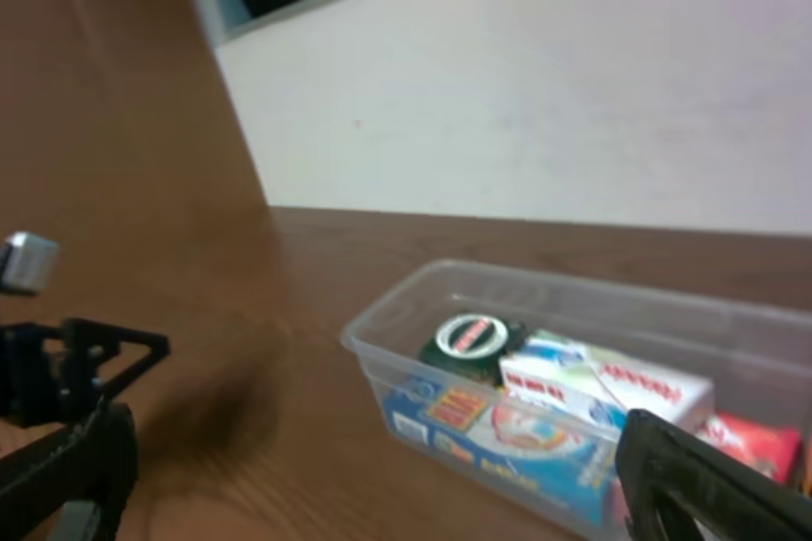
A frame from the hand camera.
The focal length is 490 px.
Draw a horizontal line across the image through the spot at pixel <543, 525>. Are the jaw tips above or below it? above
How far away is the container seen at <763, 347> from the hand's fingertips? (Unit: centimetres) approximately 28.8 cm
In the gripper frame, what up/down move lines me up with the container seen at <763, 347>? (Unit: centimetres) 8.6 cm down
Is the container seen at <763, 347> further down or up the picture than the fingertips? up
